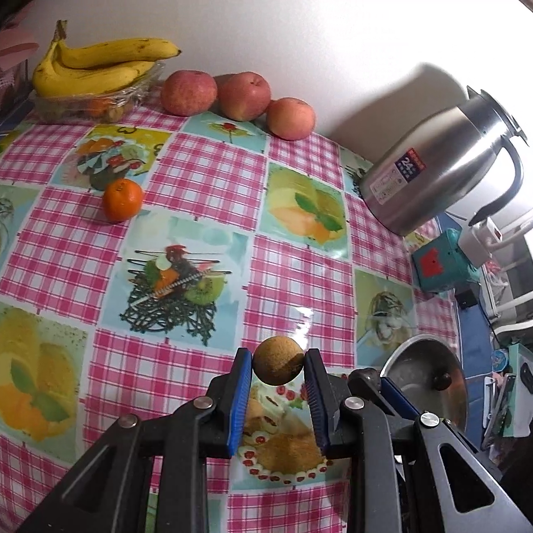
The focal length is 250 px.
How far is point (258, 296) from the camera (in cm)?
23.0
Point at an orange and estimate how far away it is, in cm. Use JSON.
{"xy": [123, 195], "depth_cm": 17.6}
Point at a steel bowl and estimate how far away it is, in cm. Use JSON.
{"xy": [422, 365], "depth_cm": 28.8}
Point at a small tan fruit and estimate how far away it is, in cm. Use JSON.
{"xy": [278, 358], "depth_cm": 11.9}
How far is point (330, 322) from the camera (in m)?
0.25
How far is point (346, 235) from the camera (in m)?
0.30
